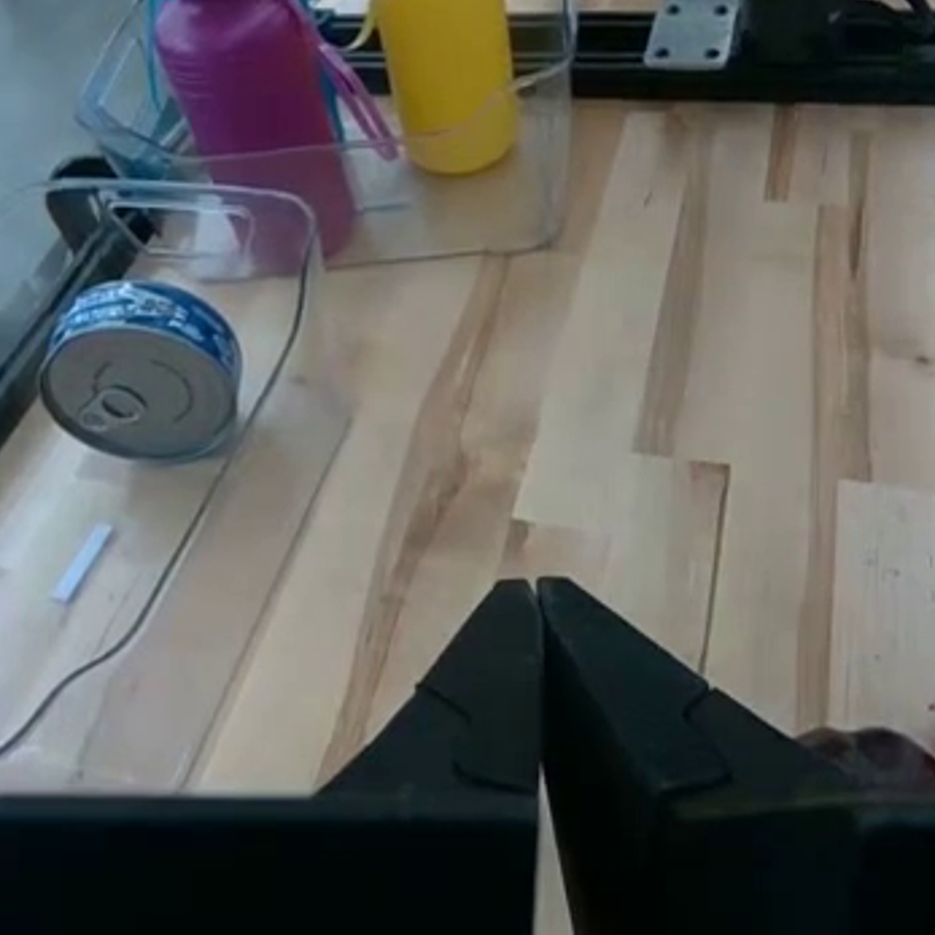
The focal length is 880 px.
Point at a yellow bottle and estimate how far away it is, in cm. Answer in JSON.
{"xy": [440, 9], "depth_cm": 44.8}
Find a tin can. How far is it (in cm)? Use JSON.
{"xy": [141, 365], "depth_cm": 37.7}
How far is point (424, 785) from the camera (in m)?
0.059
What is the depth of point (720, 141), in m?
0.516
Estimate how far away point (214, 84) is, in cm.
40.8
